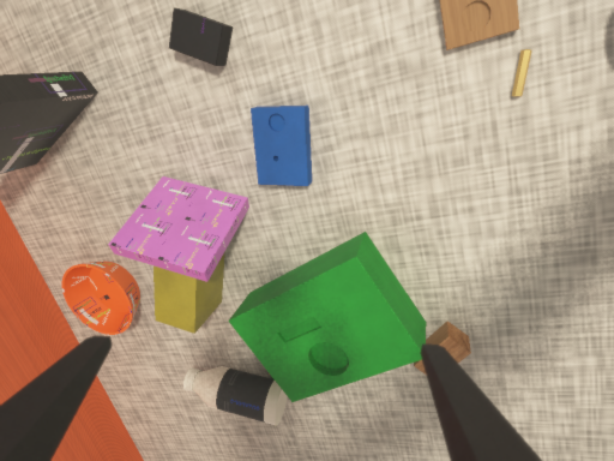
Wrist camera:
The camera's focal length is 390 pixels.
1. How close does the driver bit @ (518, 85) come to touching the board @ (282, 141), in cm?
17.4
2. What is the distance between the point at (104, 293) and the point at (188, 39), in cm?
37.0
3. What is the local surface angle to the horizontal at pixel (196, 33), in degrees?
0
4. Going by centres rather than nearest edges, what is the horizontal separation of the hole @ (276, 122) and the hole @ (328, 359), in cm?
24.2
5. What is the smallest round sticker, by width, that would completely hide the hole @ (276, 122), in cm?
1.7
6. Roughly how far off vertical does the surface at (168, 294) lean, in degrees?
90
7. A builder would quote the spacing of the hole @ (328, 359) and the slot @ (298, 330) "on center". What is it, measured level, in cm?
4.4
